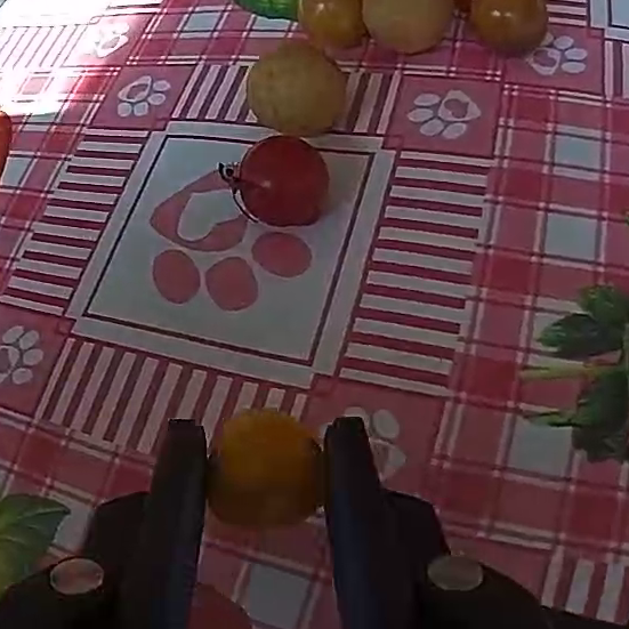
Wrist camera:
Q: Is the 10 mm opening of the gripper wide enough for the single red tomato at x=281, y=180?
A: No.
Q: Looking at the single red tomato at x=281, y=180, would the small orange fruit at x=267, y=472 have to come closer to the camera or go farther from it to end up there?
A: Farther.
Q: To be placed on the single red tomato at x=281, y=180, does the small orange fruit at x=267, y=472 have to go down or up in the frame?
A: Up.
